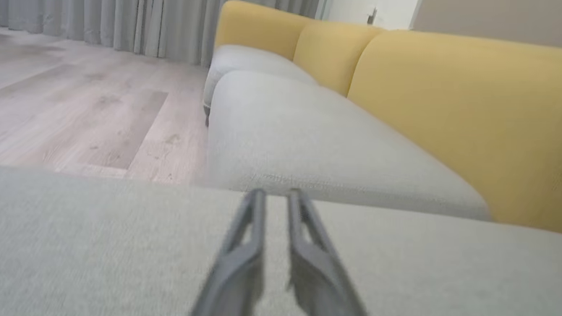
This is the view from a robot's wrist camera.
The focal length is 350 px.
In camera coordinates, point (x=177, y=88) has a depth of 2467 mm.
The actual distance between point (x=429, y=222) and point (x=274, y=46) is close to 2526 mm.
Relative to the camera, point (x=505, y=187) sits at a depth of 770 mm.
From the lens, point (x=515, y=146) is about 770 mm away.
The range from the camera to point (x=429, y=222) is 477 mm.
